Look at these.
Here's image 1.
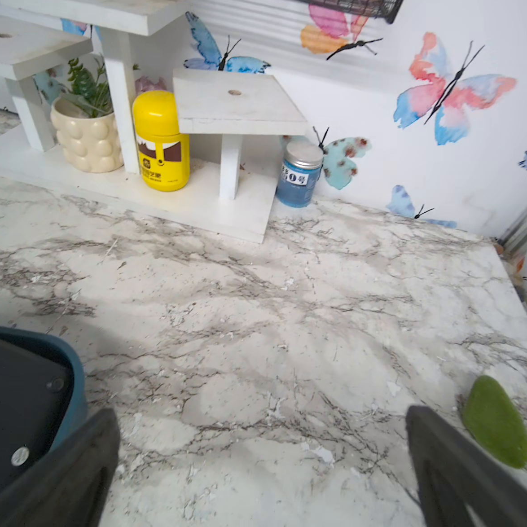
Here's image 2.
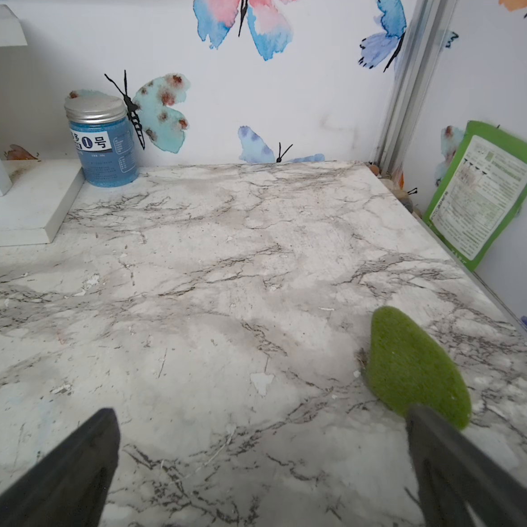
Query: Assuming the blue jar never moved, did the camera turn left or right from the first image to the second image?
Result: right
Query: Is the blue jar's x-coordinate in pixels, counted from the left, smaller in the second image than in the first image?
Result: yes
